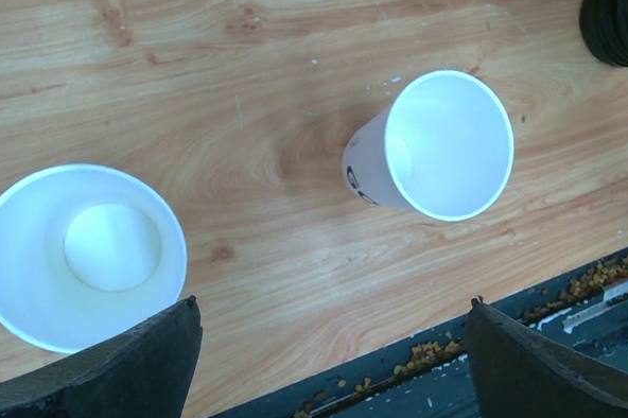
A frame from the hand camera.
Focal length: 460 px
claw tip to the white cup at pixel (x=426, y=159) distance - 24 cm.
